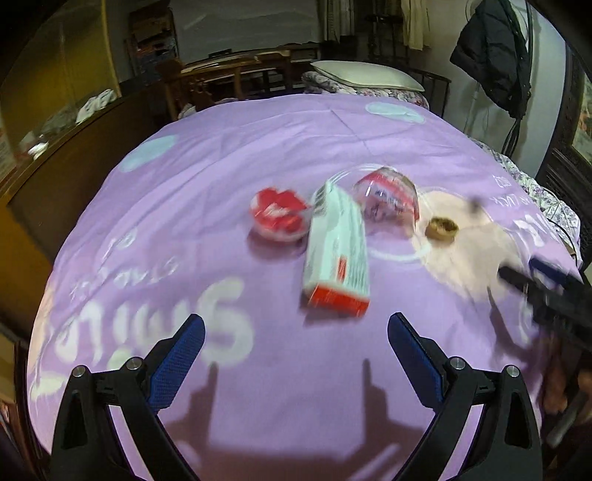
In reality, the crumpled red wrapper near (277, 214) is 4.9 cm wide.
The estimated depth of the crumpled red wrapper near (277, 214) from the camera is 18.5 cm.
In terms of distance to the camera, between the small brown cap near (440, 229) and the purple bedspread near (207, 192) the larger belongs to the purple bedspread.
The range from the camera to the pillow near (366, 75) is 97.8 cm.
